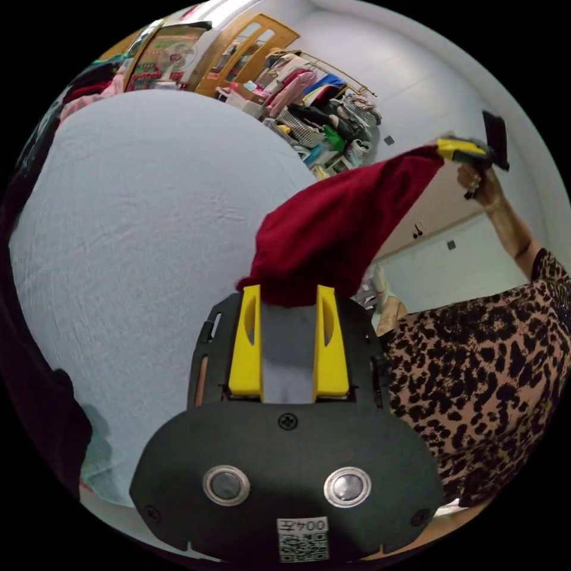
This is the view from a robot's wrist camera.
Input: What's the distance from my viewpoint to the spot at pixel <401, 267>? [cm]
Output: 191.3 cm
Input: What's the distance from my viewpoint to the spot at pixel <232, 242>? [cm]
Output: 23.4 cm
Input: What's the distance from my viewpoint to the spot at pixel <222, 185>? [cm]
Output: 25.2 cm
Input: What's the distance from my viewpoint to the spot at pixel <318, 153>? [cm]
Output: 129.4 cm
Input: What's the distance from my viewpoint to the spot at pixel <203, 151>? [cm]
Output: 24.4 cm
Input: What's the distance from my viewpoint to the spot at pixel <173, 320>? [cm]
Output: 15.8 cm
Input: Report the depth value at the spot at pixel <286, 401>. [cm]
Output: 20.9 cm
